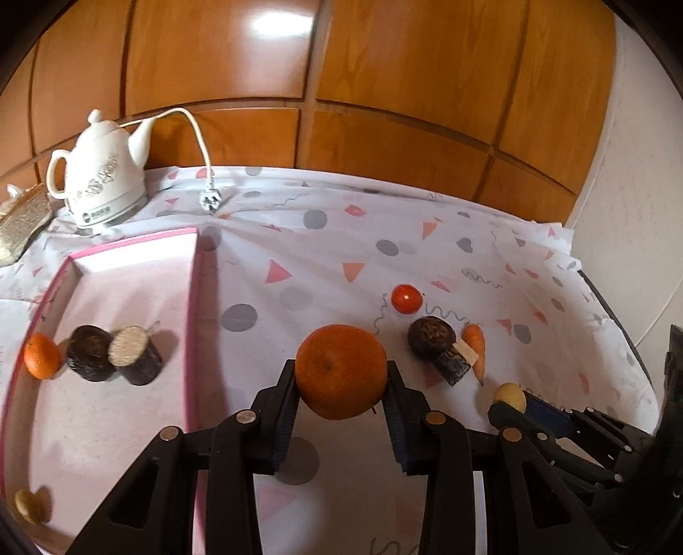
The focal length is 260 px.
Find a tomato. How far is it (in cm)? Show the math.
Pixel: (405, 297)
Edges: (393, 289), (419, 309)
Apparent span = √((419 − 393)² + (309 − 289)²) = 33 px
Real span ≈ 3.1 cm
Distance from the camera = focal length × real span / apparent span = 260 × 3.1 / 33 = 24.4 cm
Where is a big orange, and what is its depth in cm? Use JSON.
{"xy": [341, 371], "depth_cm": 9.4}
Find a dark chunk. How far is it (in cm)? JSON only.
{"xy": [455, 362], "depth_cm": 18.1}
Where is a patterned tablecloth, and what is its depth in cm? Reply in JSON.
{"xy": [426, 255], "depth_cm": 33.8}
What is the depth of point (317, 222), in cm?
32.9
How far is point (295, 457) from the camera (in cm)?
13.3
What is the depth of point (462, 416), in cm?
17.0
